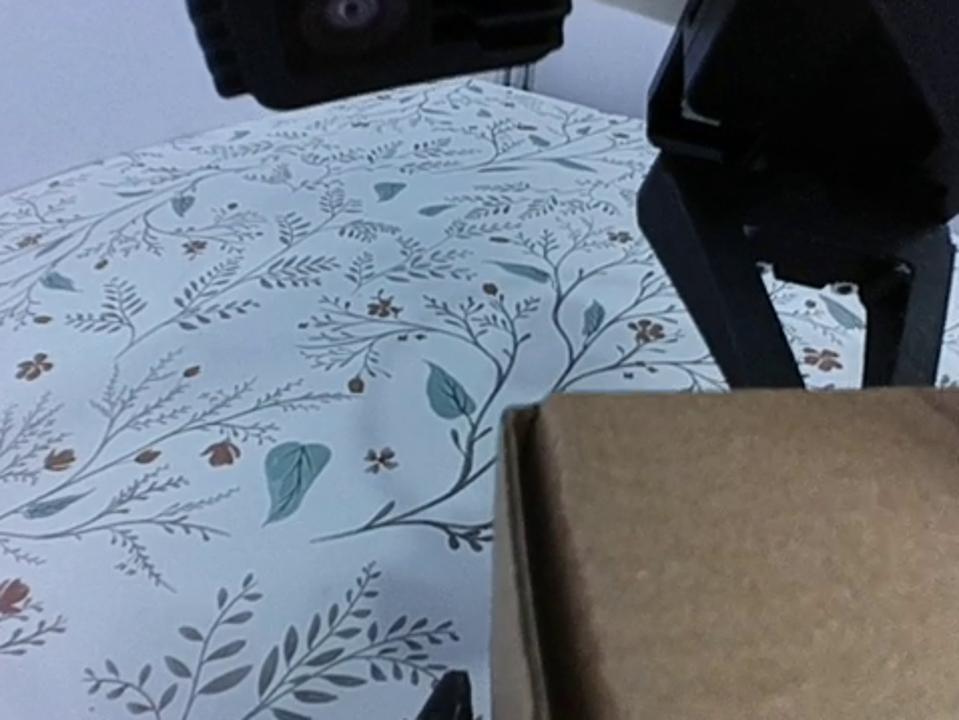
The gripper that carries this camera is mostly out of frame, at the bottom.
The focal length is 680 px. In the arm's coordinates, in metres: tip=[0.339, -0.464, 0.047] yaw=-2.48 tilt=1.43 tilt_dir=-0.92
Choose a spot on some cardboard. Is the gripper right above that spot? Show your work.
Cardboard: at (823, 612)
Where the gripper would land: (546, 704)
Error right in the image ≈ 0.015 m
Error up in the image ≈ -0.022 m, after correcting for the viewing angle (in raw pixels, the point is above the landing spot)
Image right, in the arm's axes = (cos(yaw), sin(yaw)) = (cos(-2.48), sin(-2.48)) = (-0.789, -0.614)
Image up, in the arm's axes = (-sin(yaw), cos(yaw)) = (0.614, -0.789)
Move = error right * image right + error up * image up = 0.015 * (-0.789, -0.614) + (-0.022) * (0.614, -0.789) = (-0.025, 0.008) m
Goal = tip + move = (0.339, -0.464) + (-0.025, 0.008) = (0.314, -0.456) m
Distance to move = sqrt((-0.025)^2 + 0.008^2) = 0.026 m
Lined up (within 0.02 m)? 0.026 >= 0.02, so no
